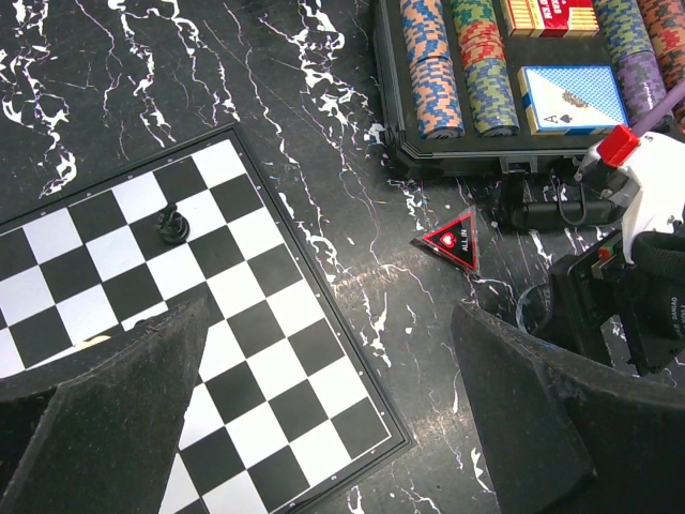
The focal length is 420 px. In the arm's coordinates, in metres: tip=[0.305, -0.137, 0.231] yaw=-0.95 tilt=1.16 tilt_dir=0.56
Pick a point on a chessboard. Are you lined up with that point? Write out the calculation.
Chessboard: pixel (291, 418)
Spot straight below the gripper: (299, 351)
Offset right in the image ≈ -0.004 m
Offset up in the image ≈ -0.050 m
Image right, in the arm's axes = (cos(yaw), sin(yaw)) = (cos(-0.95), sin(-0.95)) = (0.582, -0.813)
Image up, in the arm's axes = (-sin(yaw), cos(yaw)) = (0.813, 0.582)
Move = offset right × image right + offset up × image up = -0.004 × (0.582, -0.813) + (-0.050) × (0.813, 0.582) = (-0.043, -0.026) m
Goal = tip + move = (0.305, -0.137) + (-0.043, -0.026) = (0.262, -0.163) m
Distance to move = √((-0.043)² + (-0.026)²) = 0.050 m
Lined up (within 0.02 m)? 0.050 ≥ 0.02, so no
